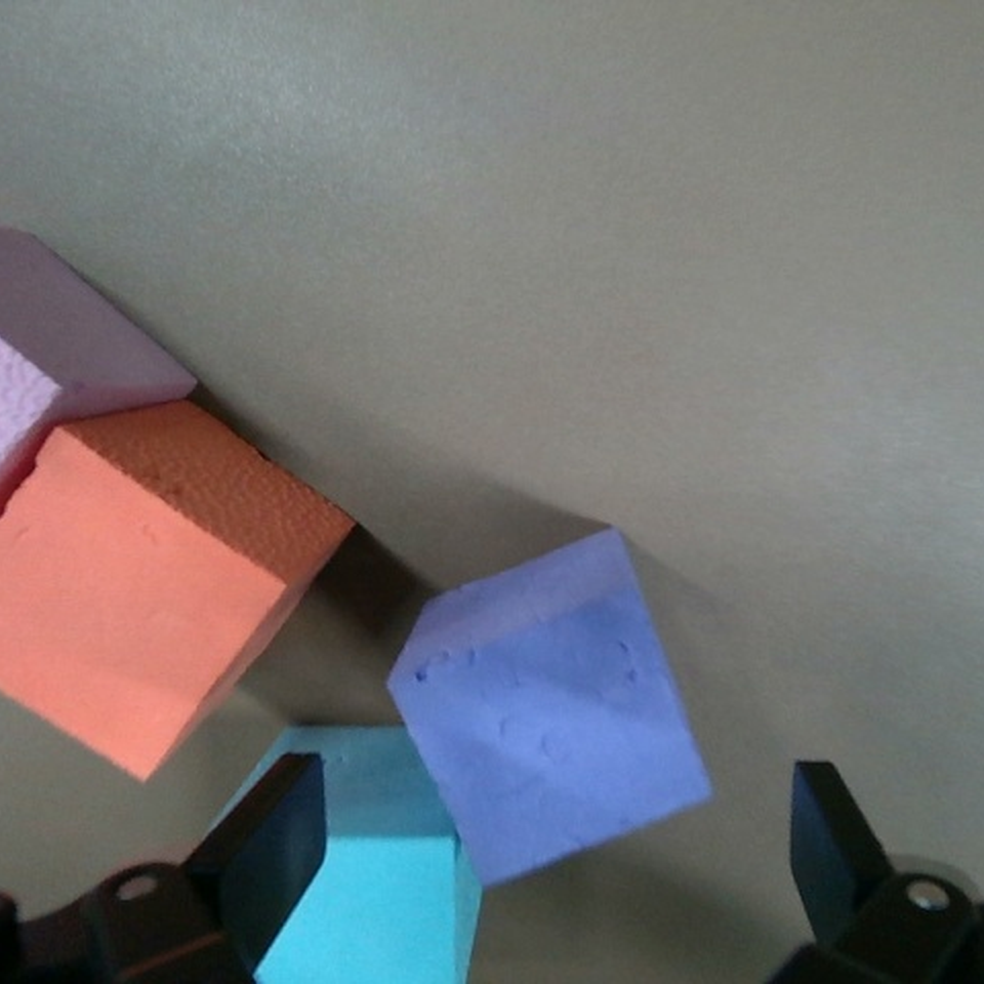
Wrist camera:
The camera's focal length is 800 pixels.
If this photo is mirrored horizontally, which side of the blue block @ (355, 872) will the orange block @ (124, 605) be on, left or right?
A) left B) right
B) right
Hooking the orange block @ (124, 605) and towing it rightward across the picture would take it which way, away from the centre or toward the centre?
A) away from the centre B) toward the centre
B) toward the centre
Which direction, right or left, is a sideways-moving arm going if it passes over the blue block @ (355, 872) before the purple block @ (552, 702)?
A) left B) right
B) right
Measuring in pixels up from the bottom edge of the photo, is the orange block @ (124, 605) at a greater height than the blue block @ (355, 872)?
A) yes B) no
A) yes
